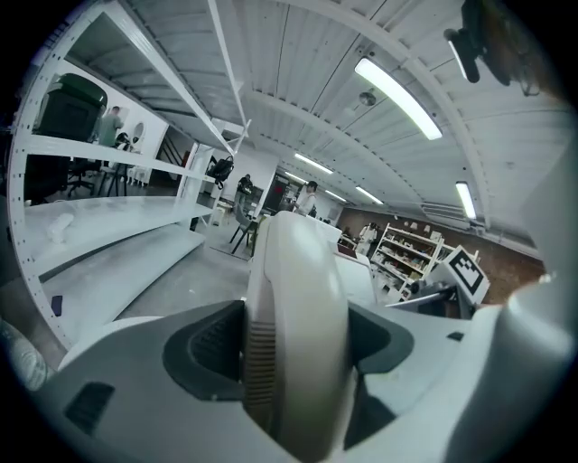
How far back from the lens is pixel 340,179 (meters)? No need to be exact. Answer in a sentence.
I'd estimate 4.8 m.

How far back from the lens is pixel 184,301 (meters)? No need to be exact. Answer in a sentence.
I'd estimate 0.9 m.

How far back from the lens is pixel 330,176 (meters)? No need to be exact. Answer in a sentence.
I'd estimate 4.8 m.

